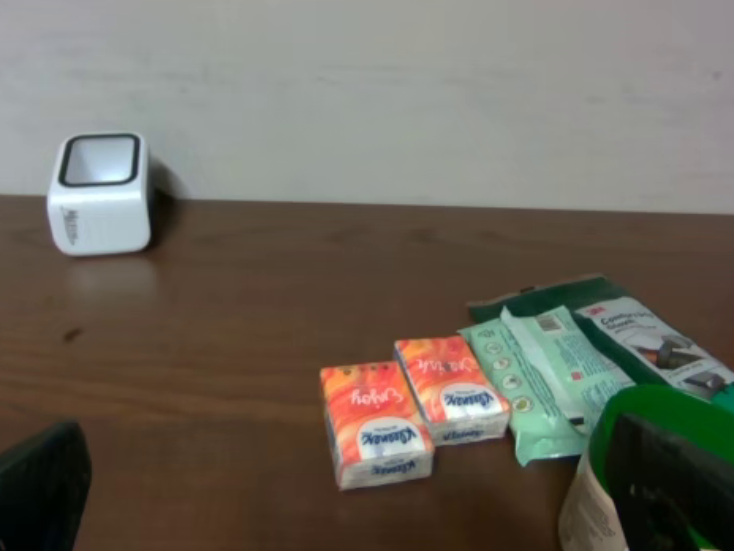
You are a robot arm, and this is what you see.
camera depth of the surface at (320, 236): 544mm
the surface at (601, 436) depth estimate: 226mm
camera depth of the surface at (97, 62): 532mm
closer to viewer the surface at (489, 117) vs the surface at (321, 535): the surface at (321, 535)
